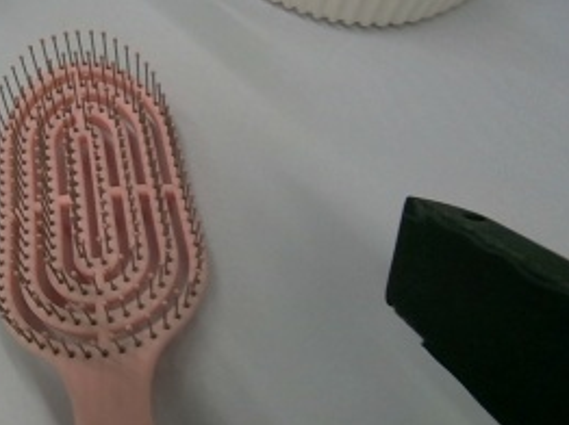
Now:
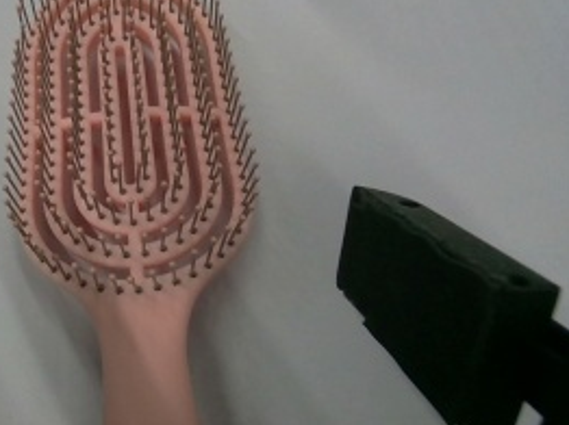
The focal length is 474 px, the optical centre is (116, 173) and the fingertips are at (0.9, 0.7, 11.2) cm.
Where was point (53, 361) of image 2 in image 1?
out of view
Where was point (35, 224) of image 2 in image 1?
[13, 300]
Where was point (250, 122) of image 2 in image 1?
[199, 196]
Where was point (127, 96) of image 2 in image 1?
[90, 179]
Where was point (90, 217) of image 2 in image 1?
[61, 290]
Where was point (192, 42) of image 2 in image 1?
[145, 128]
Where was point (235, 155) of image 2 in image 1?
[188, 225]
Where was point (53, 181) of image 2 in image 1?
[27, 259]
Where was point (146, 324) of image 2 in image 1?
[113, 385]
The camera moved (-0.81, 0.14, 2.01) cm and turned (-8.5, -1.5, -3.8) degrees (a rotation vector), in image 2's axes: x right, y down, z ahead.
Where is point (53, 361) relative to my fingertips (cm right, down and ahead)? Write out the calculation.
Match in image 1: out of view, so can't triangulate
Depth ≈ 13.1 cm
Right of the camera = (x − centre x) × depth / focal length = (53 − 116) × 13.1 / 474 = -1.7 cm
Down from the camera = (y − centre y) × depth / focal length = (361 − 173) × 13.1 / 474 = 5.2 cm
Offset = (right, down, depth) − fingertips = (-1.7, 5.2, 13.1) − (0.9, 0.7, 11.2) = (-2.6, 4.5, 1.9) cm
If I closed now, would that point be between the fingertips? no
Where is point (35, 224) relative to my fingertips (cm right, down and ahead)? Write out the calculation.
Match in image 1: (13, 300)
Lens distortion: small, but there's too little parallax to triangulate reliably
Depth ≈ 13.5 cm
Right of the camera = (x − centre x) × depth / focal length = (35 − 116) × 13.5 / 474 = -2.3 cm
Down from the camera = (y − centre y) × depth / focal length = (224 − 173) × 13.5 / 474 = 1.5 cm
Offset = (right, down, depth) − fingertips = (-2.3, 1.5, 13.5) − (0.9, 0.7, 11.2) = (-3.2, 0.8, 2.3) cm
If I closed now, would that point be between the fingertips? no
